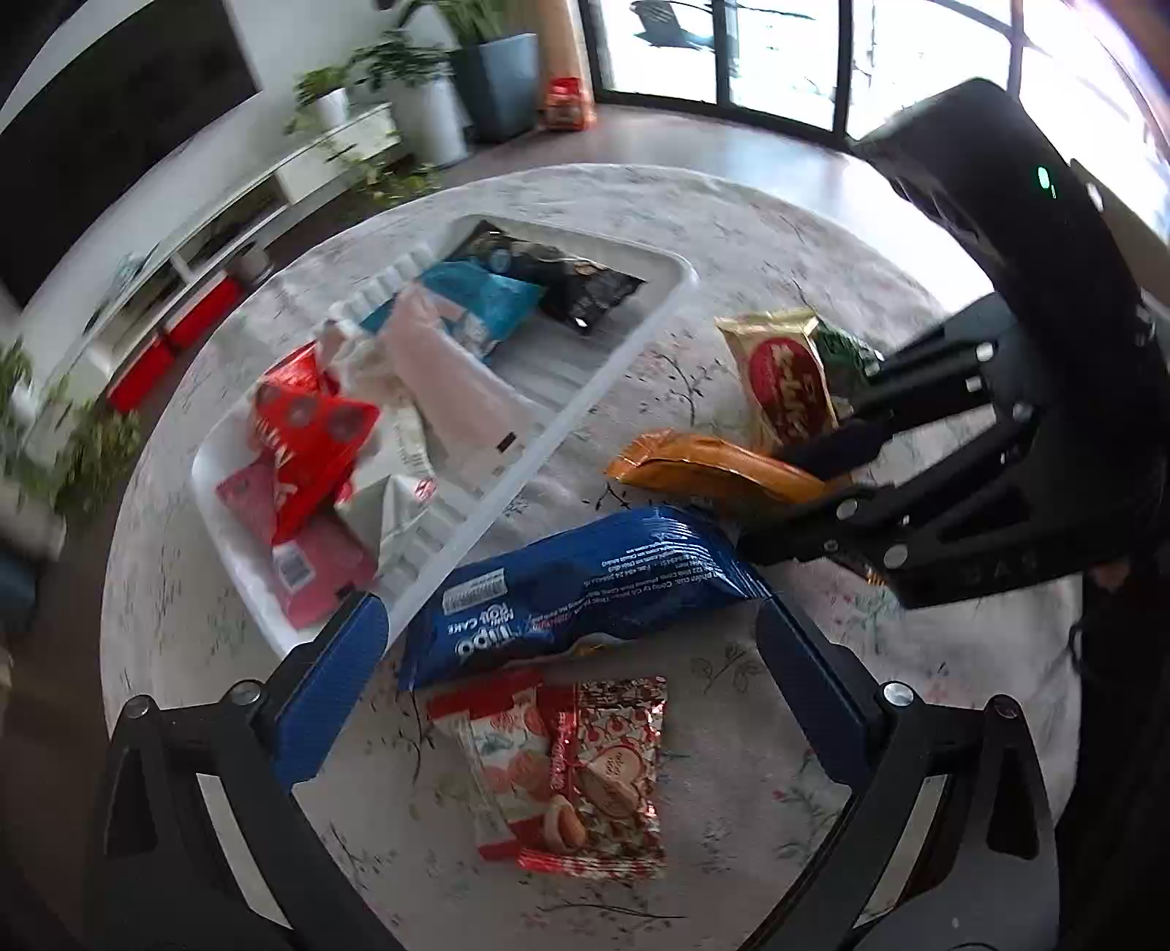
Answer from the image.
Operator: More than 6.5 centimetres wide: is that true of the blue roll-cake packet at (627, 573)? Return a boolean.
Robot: False
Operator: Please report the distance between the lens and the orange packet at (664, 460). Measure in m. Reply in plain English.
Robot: The distance from the camera to the orange packet at (664, 460) is 0.169 metres.
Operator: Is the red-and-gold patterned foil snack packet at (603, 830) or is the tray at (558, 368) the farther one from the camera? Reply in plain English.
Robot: For the red-and-gold patterned foil snack packet at (603, 830) versus the tray at (558, 368), the deeper object is the tray.
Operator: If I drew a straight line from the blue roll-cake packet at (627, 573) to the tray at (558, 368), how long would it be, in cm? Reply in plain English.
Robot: As the crow flies, the blue roll-cake packet at (627, 573) to the tray at (558, 368) is 13.0 centimetres.
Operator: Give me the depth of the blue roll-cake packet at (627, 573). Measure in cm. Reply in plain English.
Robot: The blue roll-cake packet at (627, 573) is at a depth of 14.0 centimetres.
